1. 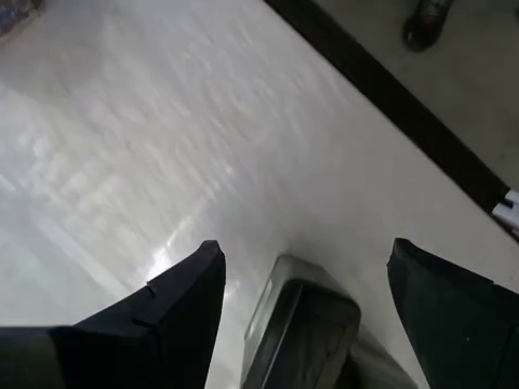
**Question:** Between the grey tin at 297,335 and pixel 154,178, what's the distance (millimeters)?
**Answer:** Straight line: 135 millimetres.

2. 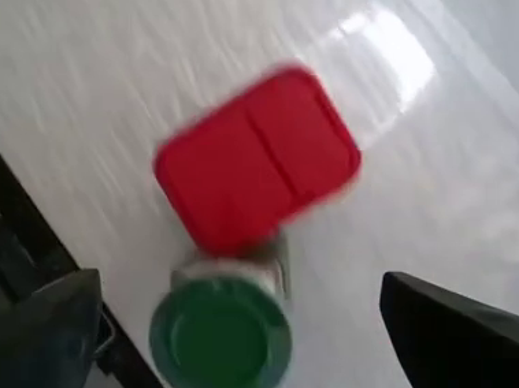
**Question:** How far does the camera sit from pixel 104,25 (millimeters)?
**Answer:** 246 millimetres, roughly.

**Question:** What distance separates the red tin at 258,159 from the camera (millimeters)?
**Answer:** Approximately 162 millimetres.

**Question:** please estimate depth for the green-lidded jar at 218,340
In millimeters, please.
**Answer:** About 143 millimetres.

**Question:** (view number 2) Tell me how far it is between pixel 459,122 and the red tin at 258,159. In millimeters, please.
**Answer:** Roughly 122 millimetres.

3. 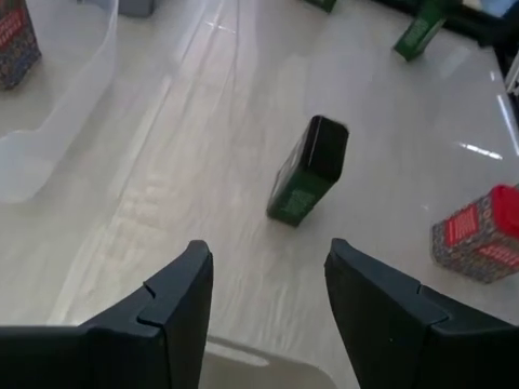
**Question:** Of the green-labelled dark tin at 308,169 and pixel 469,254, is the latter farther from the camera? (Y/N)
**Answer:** Y

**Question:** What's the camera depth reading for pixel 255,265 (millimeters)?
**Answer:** Roughly 297 millimetres.

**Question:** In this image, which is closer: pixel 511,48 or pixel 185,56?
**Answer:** That's pixel 185,56.

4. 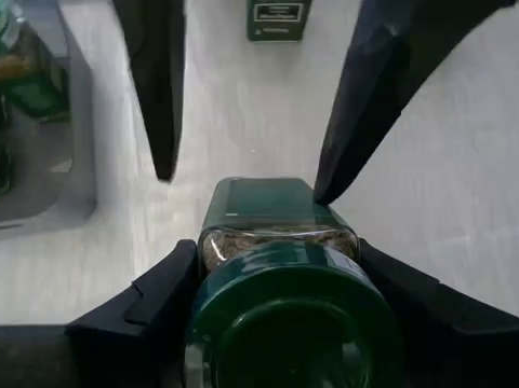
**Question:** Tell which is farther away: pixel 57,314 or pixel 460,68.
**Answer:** The farther one is pixel 460,68.

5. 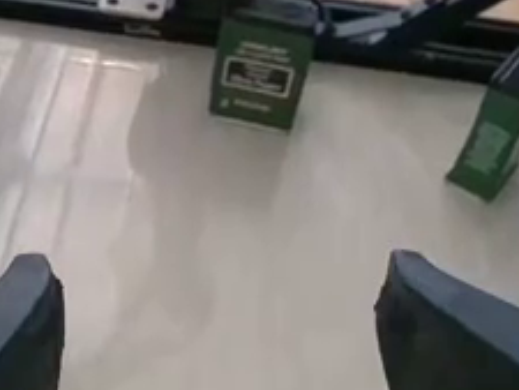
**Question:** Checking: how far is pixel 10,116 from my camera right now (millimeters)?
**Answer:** About 469 millimetres from the camera.

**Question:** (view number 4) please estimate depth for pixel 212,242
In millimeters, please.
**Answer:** Maybe 88 millimetres.

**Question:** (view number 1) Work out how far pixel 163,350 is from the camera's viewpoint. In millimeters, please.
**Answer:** Maybe 62 millimetres.

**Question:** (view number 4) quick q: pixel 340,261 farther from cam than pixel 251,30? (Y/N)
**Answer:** N

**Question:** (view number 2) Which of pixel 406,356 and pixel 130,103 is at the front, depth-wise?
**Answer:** I'd say pixel 406,356.

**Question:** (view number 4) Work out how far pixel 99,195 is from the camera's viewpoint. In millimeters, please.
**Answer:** Looks like 310 millimetres.

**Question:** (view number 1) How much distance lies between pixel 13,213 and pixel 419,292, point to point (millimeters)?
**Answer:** Straight line: 233 millimetres.

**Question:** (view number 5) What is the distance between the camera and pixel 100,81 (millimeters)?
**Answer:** Approximately 513 millimetres.

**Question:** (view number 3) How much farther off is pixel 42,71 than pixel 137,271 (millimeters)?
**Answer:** Just about 68 millimetres.

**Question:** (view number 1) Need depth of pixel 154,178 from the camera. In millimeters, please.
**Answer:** 221 millimetres from the camera.

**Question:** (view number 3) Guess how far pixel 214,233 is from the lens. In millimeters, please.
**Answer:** Its depth is about 301 millimetres.

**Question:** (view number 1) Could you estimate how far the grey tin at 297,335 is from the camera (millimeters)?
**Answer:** It's 134 millimetres away.

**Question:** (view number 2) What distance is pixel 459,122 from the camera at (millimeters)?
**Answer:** Depth: 232 millimetres.

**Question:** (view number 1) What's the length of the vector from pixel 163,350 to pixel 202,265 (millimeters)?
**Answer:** My estimate is 27 millimetres.

